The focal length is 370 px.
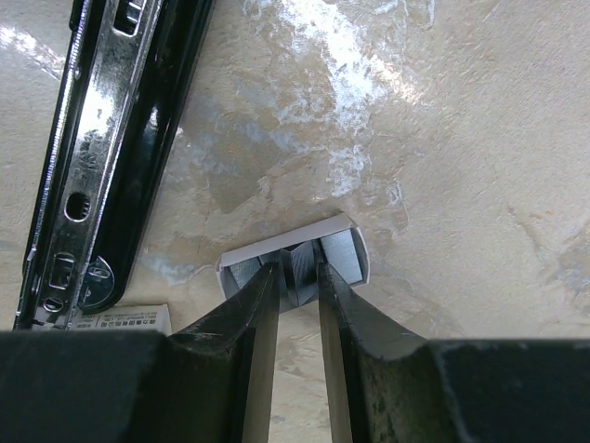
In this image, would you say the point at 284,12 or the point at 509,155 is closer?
the point at 284,12

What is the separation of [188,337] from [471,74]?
0.13 metres

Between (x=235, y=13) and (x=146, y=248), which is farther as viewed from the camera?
(x=146, y=248)

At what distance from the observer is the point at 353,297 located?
10.4 centimetres

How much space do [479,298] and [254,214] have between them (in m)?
0.12

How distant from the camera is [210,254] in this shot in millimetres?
151

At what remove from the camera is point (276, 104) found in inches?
5.04

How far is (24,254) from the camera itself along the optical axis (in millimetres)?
130

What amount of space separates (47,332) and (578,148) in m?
0.19

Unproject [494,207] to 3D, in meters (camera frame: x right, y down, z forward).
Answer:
(0.089, -0.006, 0.161)

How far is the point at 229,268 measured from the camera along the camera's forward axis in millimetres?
151

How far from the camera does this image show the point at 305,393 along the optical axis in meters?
0.20

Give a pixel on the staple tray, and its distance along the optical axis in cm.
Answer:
(343, 246), 15.1 cm

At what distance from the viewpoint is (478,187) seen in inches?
6.09

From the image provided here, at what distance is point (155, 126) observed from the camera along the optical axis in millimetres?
116

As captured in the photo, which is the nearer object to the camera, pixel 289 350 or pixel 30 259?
pixel 30 259

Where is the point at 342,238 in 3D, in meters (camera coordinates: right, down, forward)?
(0.019, 0.007, 0.149)
